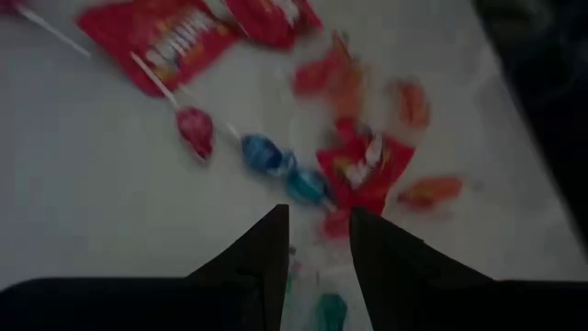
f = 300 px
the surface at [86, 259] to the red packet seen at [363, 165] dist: 6.3 inches
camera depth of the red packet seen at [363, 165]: 7.1 inches
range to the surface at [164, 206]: 6.8 inches
